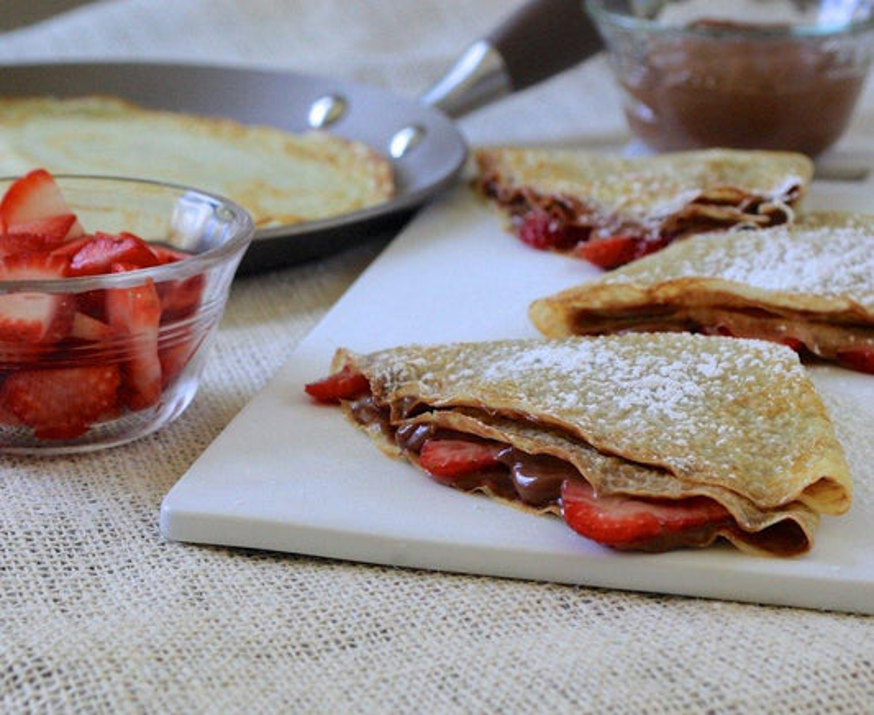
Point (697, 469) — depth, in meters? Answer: 0.491 meters.
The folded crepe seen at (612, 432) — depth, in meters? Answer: 0.504 meters.
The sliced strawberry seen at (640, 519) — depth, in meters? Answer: 0.485 meters.
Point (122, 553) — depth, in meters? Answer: 0.504 meters.
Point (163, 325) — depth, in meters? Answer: 0.540 meters.
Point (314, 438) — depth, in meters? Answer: 0.547 meters.
